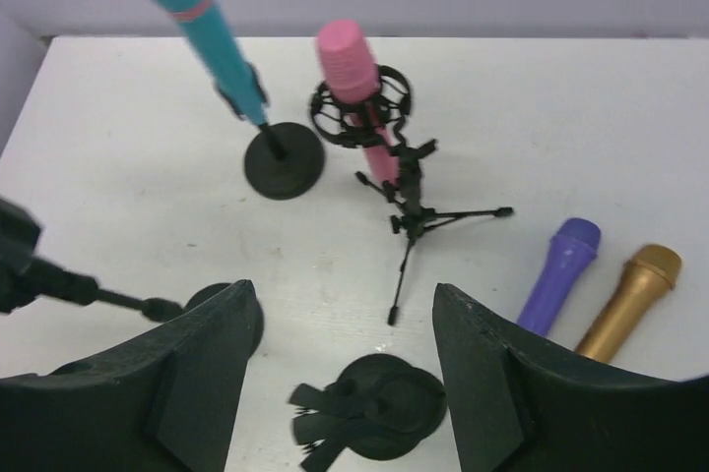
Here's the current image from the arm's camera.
If this image had been mistakenly mirrored left-to-right, on which side of the pink microphone at (347, 59) would the gold microphone at (651, 269) appear, right or left?
A) left B) right

A

With the camera looking straight north, which compass direction, west or east, leads from the purple microphone at (573, 248) toward the pink microphone at (347, 59)?
A) west B) east

A

If I pad the canvas so the purple microphone at (573, 248) ends up centred, which side needs the extra padding, right or left?
A) left B) right

B

Splitting the photo down the middle, which half would be wrong to throw away if the gold microphone at (651, 269) is needed, right or left?
A) right B) left

A

